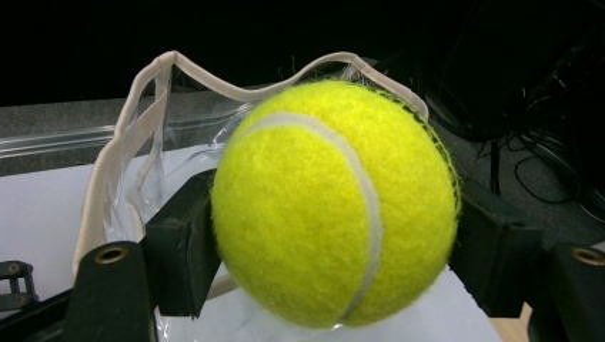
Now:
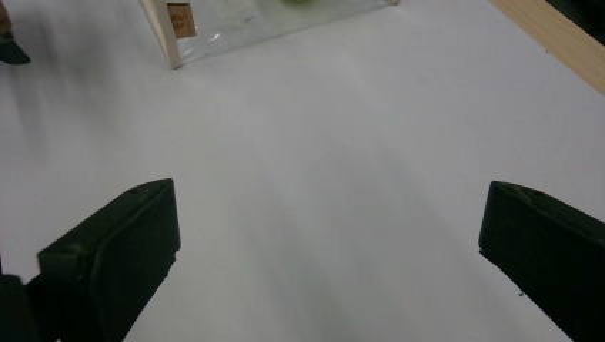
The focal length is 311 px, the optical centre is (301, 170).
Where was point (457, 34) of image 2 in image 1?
out of view
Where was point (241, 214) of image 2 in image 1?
out of view
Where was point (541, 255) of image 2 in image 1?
on the gripper
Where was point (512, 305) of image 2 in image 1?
out of view
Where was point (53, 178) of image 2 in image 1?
out of view
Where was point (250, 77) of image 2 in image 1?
out of view
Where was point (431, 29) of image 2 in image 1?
out of view
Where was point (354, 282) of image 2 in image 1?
out of view
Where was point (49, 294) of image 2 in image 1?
on the gripper
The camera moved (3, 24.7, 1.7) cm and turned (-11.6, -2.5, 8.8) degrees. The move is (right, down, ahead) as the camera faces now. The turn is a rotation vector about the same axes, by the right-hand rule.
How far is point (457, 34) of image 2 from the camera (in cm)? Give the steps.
In image 1: out of view, so can't triangulate
Depth ≈ 31.9 cm
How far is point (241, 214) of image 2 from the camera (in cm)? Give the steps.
In image 1: out of view, so can't triangulate
Depth ≈ 22.3 cm
